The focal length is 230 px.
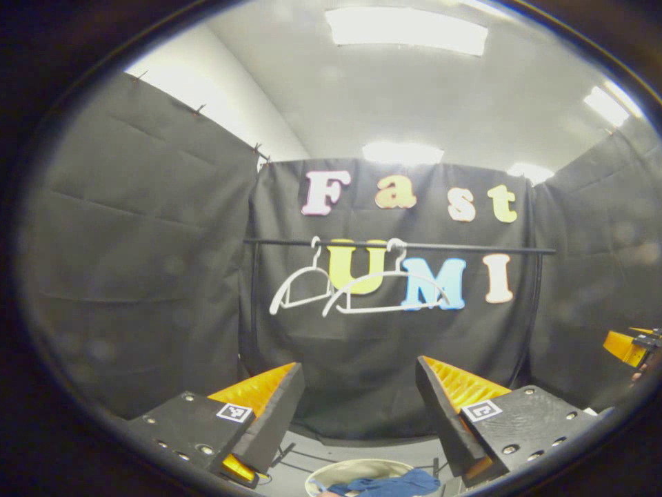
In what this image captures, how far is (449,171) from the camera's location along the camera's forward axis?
1.032 metres

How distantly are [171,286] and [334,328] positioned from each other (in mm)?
829

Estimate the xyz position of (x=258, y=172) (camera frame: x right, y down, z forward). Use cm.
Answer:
(-51.2, -59.4, 139.0)

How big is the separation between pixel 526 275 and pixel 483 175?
2.232 feet

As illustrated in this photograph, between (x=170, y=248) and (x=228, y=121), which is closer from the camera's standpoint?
(x=170, y=248)

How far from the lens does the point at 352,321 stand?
1.026m

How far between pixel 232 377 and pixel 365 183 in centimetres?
147.6

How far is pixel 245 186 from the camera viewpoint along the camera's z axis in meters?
1.303

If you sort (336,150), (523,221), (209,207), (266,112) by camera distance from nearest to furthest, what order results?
1. (523,221)
2. (209,207)
3. (266,112)
4. (336,150)

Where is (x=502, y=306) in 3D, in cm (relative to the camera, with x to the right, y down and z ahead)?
(89.1, 34.8, 86.3)

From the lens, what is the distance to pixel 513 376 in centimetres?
72.4

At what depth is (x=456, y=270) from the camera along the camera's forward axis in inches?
39.03

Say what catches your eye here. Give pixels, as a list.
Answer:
- black rail (469, 248)
- cream laundry hamper (338, 473)

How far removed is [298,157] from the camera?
8.430ft

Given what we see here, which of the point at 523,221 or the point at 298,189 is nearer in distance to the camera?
the point at 523,221

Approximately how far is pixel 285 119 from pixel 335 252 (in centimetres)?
221.1

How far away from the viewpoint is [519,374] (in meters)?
0.707

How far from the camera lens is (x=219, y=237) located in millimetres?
1113
